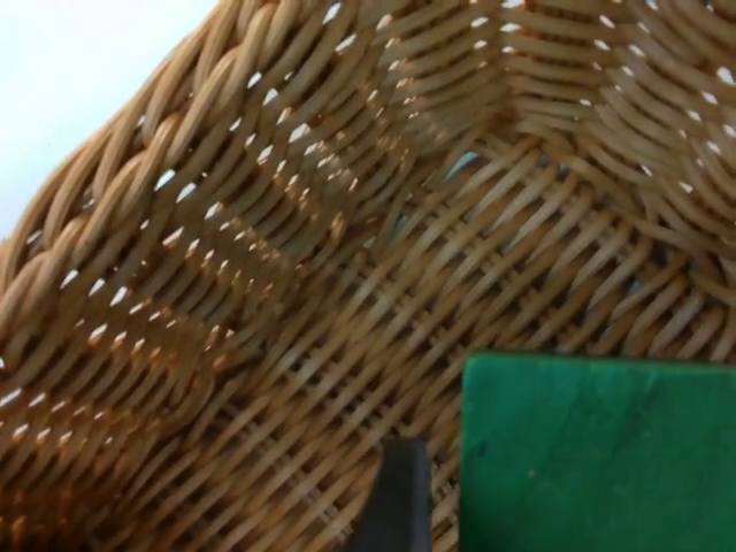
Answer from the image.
> how far between the green cube located at <599, 454> and pixel <25, 145>
Use cm.
17 cm
> Does the green cube located at <599, 454> or pixel <381, 339> sit farther from the camera?
Pixel <381, 339>
> Say whether pixel <467, 290> sits closer to the lens than pixel <593, 514> does.
No
> Please tell me the depth of pixel <590, 261> as seen from the camera. Use cm.
16 cm
> Tell me how far into the scene pixel <25, 145> sits, measured from the camera. Use cm.
20 cm
